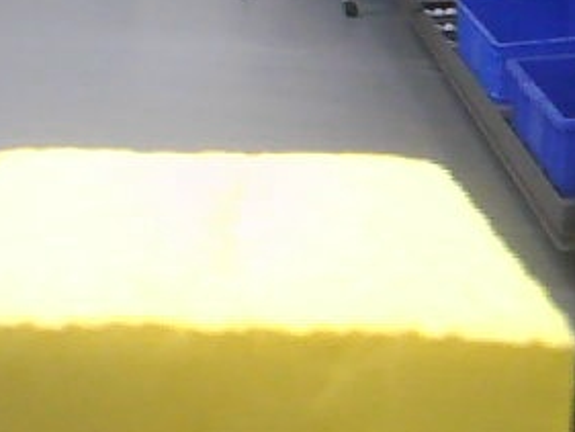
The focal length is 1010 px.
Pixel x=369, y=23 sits eleven feet from the camera.
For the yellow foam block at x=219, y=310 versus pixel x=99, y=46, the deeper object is pixel x=99, y=46.
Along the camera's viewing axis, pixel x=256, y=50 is ten feet out.
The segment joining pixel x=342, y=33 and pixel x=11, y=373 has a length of eleven feet.
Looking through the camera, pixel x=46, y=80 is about nine feet away.
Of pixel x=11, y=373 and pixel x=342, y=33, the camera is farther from pixel x=342, y=33.
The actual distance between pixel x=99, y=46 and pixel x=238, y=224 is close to ten feet.
